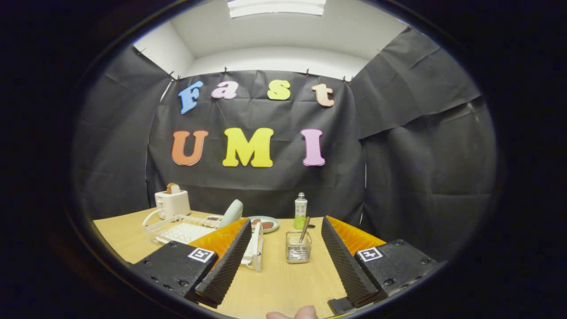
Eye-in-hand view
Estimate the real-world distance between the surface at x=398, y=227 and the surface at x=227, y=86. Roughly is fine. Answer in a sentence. The 3D distance between the surface at x=398, y=227 and the surface at x=227, y=86 comes to 1.71 metres.
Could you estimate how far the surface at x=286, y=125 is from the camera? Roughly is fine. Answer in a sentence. The distance from the camera to the surface at x=286, y=125 comes out to 1.03 metres.
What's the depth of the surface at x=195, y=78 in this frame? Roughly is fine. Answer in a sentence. The distance from the camera to the surface at x=195, y=78 is 0.89 metres.
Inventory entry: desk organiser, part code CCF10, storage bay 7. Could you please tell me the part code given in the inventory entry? The part code given in the entry is CCF10.
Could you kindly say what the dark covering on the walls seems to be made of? The dark covering seems to be made of black fabric.
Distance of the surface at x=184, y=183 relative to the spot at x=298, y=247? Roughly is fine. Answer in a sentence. The real-world distance between the spot at x=298, y=247 and the surface at x=184, y=183 is approximately 0.93 metres.
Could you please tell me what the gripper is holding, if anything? The gripper's jaws are open and don't appear to be holding anything.
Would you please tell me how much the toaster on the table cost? I'm sorry, but the photo doesn't show what the toaster cost, so I can't tell.
